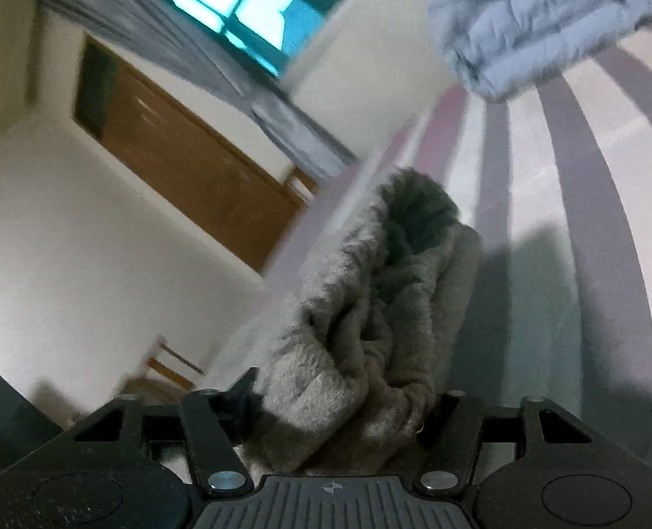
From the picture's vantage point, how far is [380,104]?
1460 millimetres

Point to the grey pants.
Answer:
[381, 304]

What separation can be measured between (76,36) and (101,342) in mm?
1995

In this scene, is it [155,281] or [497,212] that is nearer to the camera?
[497,212]

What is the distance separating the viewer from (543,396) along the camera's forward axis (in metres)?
0.167

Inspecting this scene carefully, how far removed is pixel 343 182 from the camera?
3.555 ft

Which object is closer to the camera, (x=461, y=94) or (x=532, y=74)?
(x=532, y=74)

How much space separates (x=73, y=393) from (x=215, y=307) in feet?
3.792

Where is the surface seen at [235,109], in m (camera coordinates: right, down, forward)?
(-0.464, -0.796, 1.691)

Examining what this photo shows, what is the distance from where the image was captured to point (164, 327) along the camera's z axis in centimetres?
216.6

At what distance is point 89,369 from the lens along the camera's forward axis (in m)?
1.816

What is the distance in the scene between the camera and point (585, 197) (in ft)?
0.751

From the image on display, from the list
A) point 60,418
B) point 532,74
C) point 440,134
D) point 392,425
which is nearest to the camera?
point 392,425

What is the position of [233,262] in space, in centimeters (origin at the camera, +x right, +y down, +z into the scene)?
(-67.4, -1.9, 257.7)

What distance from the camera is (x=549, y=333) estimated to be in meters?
0.192

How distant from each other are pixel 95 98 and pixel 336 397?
2685 millimetres

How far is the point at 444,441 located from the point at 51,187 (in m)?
2.810

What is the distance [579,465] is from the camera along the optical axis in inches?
1.92
